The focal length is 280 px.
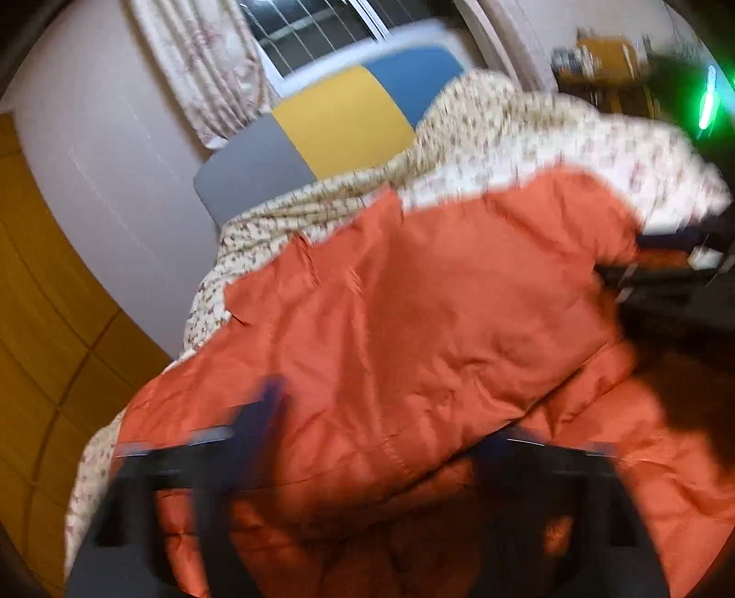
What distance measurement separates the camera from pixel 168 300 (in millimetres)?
1263

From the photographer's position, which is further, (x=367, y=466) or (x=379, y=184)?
(x=379, y=184)

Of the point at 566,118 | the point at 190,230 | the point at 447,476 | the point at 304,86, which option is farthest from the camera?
the point at 190,230

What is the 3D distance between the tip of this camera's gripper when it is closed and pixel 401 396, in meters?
0.02

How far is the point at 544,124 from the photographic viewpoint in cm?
61.7

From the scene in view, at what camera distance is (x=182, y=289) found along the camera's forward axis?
49.38 inches

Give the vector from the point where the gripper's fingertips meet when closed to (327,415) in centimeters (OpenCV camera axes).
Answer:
(-2.0, 1.9, 0.5)

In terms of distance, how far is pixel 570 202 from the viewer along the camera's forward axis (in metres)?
0.15

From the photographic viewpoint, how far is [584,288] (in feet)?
0.40

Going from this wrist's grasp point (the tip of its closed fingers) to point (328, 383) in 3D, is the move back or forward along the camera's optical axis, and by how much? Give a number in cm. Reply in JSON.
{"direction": "forward", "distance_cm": 2.2}

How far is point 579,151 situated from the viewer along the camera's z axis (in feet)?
0.84

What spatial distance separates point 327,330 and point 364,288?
0.04 metres

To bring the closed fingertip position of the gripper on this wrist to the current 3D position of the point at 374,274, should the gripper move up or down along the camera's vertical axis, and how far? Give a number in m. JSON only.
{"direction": "up", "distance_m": 0.058}

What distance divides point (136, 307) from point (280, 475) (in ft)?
5.55

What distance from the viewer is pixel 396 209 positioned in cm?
26.7

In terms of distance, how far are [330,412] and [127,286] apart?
165.6 centimetres

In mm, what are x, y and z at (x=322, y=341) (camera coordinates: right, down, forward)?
(-29, 22, 181)

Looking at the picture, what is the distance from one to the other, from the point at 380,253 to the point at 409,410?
5.27 inches

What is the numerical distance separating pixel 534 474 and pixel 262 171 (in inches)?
39.23

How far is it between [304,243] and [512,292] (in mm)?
193

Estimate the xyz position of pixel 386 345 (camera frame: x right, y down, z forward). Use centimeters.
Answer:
(1.0, 2.0, 15.1)

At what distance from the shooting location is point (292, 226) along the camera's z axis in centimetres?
86.8

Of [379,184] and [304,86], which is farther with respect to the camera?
[304,86]

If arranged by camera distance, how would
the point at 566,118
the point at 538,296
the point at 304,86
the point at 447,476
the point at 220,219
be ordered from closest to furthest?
the point at 447,476, the point at 538,296, the point at 566,118, the point at 220,219, the point at 304,86

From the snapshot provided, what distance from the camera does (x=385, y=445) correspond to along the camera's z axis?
10.6cm

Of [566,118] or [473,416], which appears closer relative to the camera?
[473,416]

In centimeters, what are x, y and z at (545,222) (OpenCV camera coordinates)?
(11.5, -5.5, 15.1)
